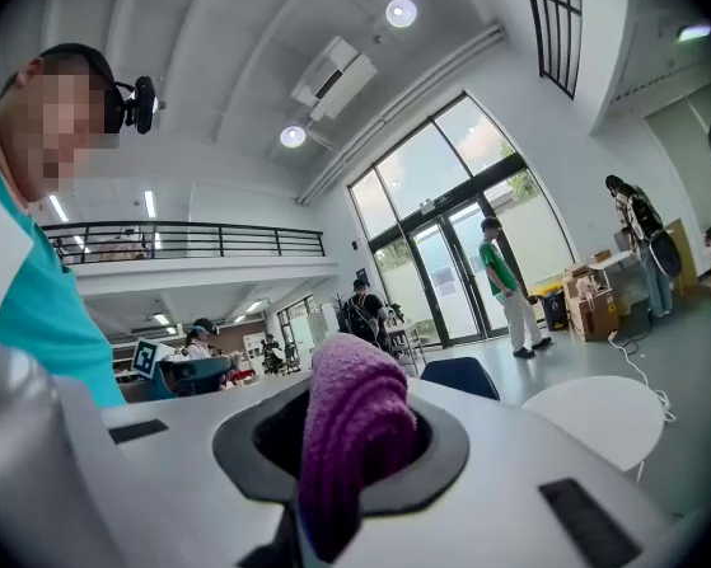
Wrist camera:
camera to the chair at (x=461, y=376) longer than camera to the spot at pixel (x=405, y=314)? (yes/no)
no

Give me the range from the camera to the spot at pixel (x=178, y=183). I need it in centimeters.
About 302.4 centimeters.

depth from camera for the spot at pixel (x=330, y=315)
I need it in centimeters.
It's about 483.3 centimeters away.

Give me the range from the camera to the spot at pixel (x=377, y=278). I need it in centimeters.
Close to 442.0 centimeters.

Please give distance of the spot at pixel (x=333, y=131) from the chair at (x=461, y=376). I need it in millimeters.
It comes to 5472 millimeters.

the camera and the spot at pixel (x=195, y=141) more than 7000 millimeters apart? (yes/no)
no

